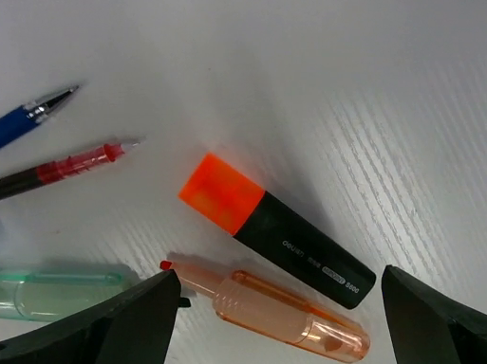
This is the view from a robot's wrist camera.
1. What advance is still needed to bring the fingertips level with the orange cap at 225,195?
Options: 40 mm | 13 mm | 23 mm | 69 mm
40 mm
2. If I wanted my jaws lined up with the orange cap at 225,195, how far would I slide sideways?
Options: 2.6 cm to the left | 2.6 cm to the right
2.6 cm to the left
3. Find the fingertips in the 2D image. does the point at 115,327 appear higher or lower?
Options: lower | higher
lower
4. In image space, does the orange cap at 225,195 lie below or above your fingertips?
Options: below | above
above
